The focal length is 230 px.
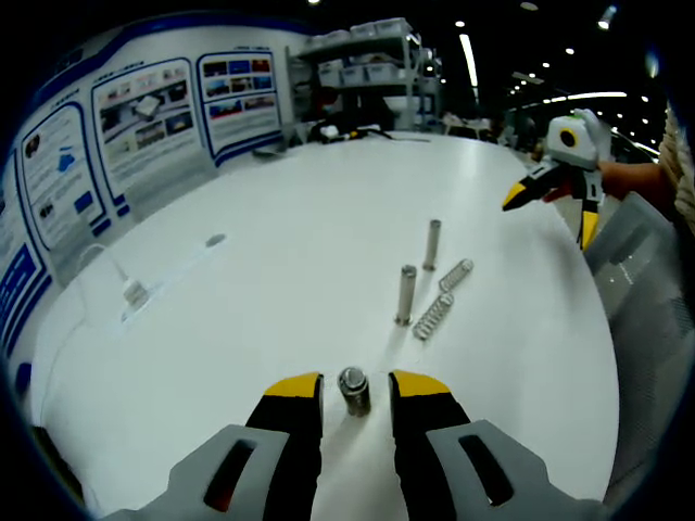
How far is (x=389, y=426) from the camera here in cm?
12.6

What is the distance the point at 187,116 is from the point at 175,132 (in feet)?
0.593

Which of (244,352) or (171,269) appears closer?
(244,352)

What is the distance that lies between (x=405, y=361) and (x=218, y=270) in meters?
0.259

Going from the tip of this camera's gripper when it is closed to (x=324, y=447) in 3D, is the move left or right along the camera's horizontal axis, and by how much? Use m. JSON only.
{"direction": "left", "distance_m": 0.021}

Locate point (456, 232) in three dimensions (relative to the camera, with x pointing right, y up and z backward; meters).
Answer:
(0.153, 0.048, -0.305)

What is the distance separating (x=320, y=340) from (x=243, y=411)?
0.295 feet

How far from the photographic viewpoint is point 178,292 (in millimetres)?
250

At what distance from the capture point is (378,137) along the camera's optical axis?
3.984 ft

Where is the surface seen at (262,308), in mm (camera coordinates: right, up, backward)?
(-90, -43, -221)

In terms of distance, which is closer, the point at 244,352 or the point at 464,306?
the point at 244,352

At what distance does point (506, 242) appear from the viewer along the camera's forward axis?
27.6 centimetres

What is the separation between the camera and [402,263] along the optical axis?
261 millimetres

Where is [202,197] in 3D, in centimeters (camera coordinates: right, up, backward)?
(-47.7, 22.3, -61.0)

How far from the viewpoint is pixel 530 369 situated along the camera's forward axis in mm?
134

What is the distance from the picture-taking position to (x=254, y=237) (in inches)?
13.46

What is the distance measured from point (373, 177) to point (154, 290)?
0.512 metres

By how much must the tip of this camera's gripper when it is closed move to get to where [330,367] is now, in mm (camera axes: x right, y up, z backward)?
(-19, -20, -51)

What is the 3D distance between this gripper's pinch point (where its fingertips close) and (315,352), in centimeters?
7.2

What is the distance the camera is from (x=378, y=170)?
57.6cm

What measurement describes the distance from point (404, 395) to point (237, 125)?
97.75 inches

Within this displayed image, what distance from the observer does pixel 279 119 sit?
216.6 cm

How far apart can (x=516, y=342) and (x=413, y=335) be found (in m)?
0.099

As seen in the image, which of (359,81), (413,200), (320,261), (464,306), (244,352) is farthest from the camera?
(359,81)

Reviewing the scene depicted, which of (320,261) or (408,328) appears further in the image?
(320,261)

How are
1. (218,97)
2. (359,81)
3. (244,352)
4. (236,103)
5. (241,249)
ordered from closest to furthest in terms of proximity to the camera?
(244,352), (241,249), (218,97), (236,103), (359,81)

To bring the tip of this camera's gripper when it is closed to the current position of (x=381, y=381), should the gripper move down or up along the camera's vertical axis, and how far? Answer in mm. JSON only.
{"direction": "down", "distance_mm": 27}
